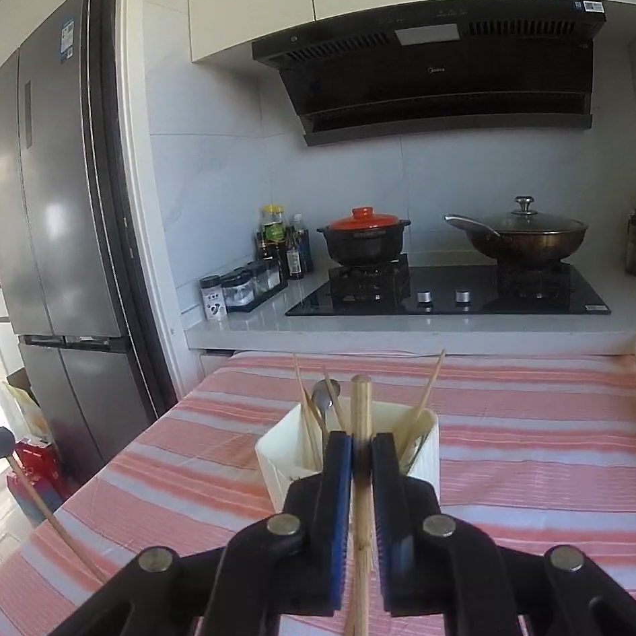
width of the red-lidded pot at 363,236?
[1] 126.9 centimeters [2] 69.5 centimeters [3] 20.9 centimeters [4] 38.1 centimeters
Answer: 3
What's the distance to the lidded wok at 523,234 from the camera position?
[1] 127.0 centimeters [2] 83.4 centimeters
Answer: 2
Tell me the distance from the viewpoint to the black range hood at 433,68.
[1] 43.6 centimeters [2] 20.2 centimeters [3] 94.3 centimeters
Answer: 3
